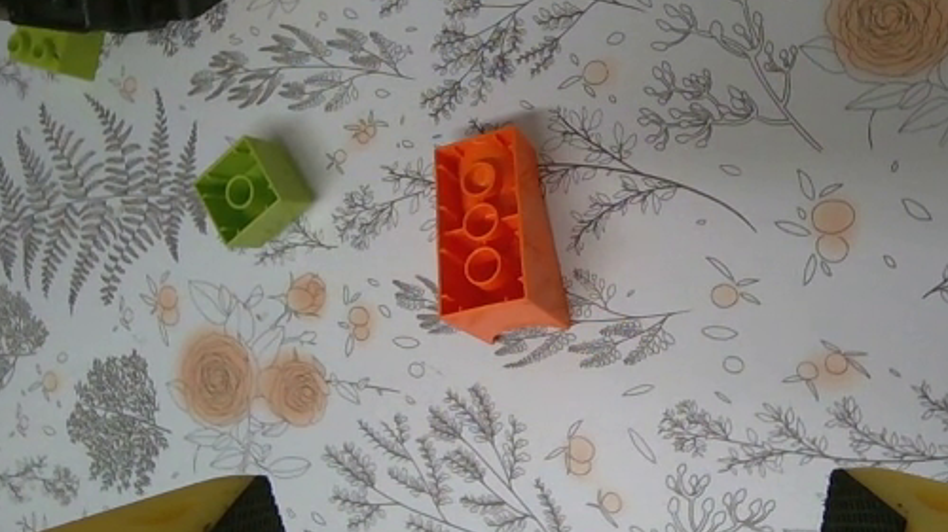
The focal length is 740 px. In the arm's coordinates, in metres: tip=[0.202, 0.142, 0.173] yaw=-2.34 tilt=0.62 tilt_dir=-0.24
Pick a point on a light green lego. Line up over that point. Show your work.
Light green lego: pixel (255, 192)
Where the gripper would land: (716, 370)
Offset right in the image ≈ -0.168 m
Offset up in the image ≈ 0.067 m
Image right, in the arm's axes = (cos(yaw), sin(yaw)) = (cos(-2.34), sin(-2.34)) = (-0.696, -0.718)
Image up, in the arm's axes = (-sin(yaw), cos(yaw)) = (0.718, -0.696)
Move = offset right × image right + offset up × image up = -0.168 × (-0.696, -0.718) + 0.067 × (0.718, -0.696) = (0.165, 0.074) m
Target = tip + move = (0.202, 0.142) + (0.165, 0.074) = (0.367, 0.216) m
Distance to move = √(0.165² + 0.074²) = 0.181 m
Lined up before moving (within 0.02 m)? 0.181 ≥ 0.02, so no
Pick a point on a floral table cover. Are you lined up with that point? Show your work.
Floral table cover: pixel (806, 27)
Where the gripper would land: (716, 370)
Offset right in the image ≈ 0.033 m
Offset up in the image ≈ 0.111 m
Image right, in the arm's axes = (cos(yaw), sin(yaw)) = (cos(-2.34), sin(-2.34)) = (-0.696, -0.718)
Image up, in the arm's axes = (-sin(yaw), cos(yaw)) = (0.718, -0.696)
Move = offset right × image right + offset up × image up = 0.033 × (-0.696, -0.718) + 0.111 × (0.718, -0.696) = (0.057, -0.101) m
Target = tip + move = (0.202, 0.142) + (0.057, -0.101) = (0.259, 0.041) m
Distance to move = √(0.057² + (-0.101)²) = 0.116 m
Lined up (within 0.02 m)? 0.116 ≥ 0.02, so no
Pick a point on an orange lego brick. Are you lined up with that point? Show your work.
Orange lego brick: pixel (497, 262)
Where the gripper would land: (716, 370)
Offset right in the image ≈ -0.063 m
Offset up in the image ≈ 0.036 m
Image right, in the arm's axes = (cos(yaw), sin(yaw)) = (cos(-2.34), sin(-2.34)) = (-0.696, -0.718)
Image up, in the arm's axes = (-sin(yaw), cos(yaw)) = (0.718, -0.696)
Move = offset right × image right + offset up × image up = -0.063 × (-0.696, -0.718) + 0.036 × (0.718, -0.696) = (0.070, 0.020) m
Target = tip + move = (0.202, 0.142) + (0.070, 0.020) = (0.272, 0.162) m
Distance to move = √(0.070² + 0.020²) = 0.073 m
Lined up (within 0.02 m)? 0.073 ≥ 0.02, so no
